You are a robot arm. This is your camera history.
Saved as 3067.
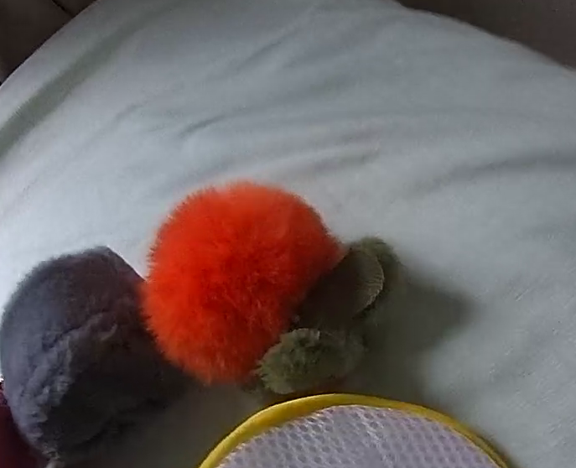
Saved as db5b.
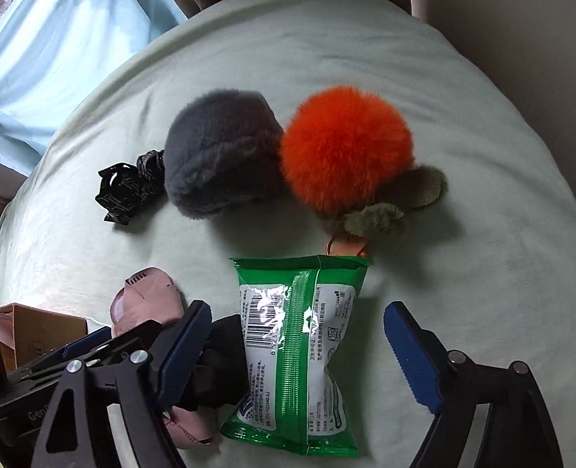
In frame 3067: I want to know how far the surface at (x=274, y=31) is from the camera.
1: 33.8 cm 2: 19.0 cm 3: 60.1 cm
1
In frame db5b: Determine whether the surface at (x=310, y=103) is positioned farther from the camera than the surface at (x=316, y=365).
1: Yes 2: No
1
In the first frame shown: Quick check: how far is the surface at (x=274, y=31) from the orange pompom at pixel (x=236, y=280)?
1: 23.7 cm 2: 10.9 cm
1
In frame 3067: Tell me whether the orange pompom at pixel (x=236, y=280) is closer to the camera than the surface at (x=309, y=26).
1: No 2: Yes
2
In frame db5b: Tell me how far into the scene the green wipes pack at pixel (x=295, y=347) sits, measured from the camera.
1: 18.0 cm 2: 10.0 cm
2
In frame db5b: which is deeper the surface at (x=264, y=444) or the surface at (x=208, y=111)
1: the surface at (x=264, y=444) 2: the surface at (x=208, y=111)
2
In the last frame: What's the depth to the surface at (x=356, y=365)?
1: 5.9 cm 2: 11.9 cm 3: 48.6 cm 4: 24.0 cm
2
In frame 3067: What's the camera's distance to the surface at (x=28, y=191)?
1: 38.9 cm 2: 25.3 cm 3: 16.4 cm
1
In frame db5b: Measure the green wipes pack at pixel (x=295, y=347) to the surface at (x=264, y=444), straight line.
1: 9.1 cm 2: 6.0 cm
2
